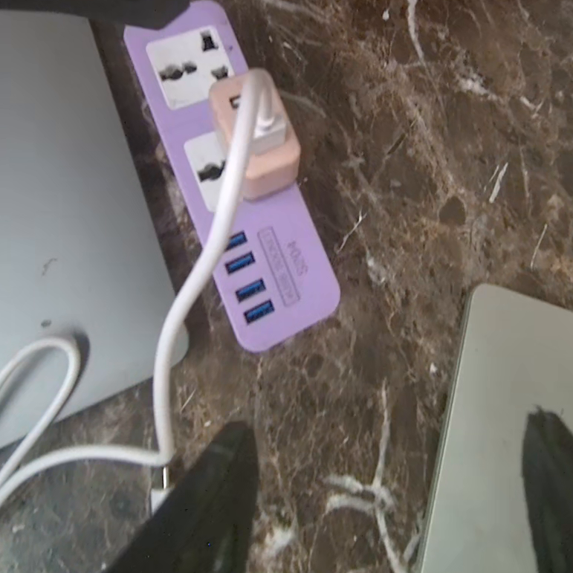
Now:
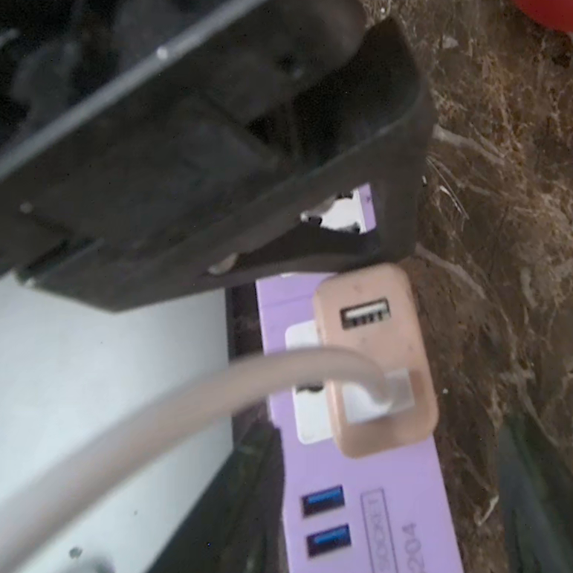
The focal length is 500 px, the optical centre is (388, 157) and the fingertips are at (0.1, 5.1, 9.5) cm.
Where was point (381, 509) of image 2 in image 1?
[272, 238]
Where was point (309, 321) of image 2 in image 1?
[207, 133]
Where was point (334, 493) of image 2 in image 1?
[238, 237]
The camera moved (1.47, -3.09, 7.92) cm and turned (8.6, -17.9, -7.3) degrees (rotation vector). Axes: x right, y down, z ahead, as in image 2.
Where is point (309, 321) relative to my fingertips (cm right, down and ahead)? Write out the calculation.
Same point in image 1: (207, 133)
Lens distortion: small, but non-square pixels can throw off triangulation
Estimated depth: about 16.9 cm
Right of the camera: about -2.7 cm
Down from the camera: about 5.2 cm
Offset = (right, down, depth) - fingertips = (-2.7, 5.2, 16.9) - (0.1, 5.1, 9.5) = (-2.8, 0.1, 7.4) cm
Between the fingers? no
